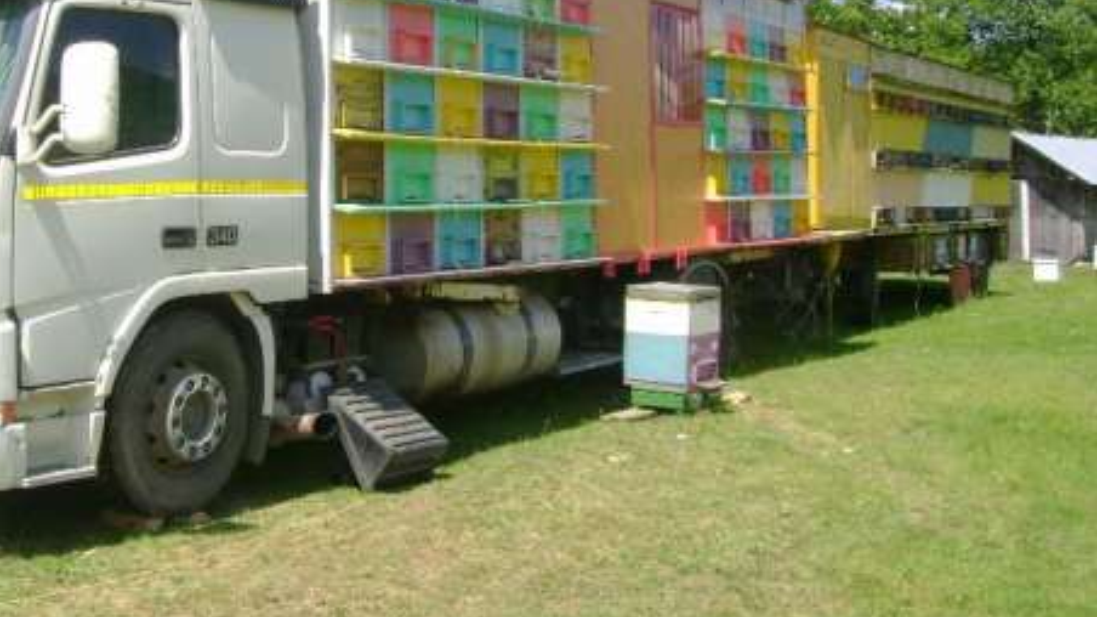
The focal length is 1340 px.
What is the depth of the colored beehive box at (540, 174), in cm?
940.6
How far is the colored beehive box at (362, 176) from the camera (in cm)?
773.0
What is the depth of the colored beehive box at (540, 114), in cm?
937.5
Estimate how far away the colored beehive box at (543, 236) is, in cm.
942.2
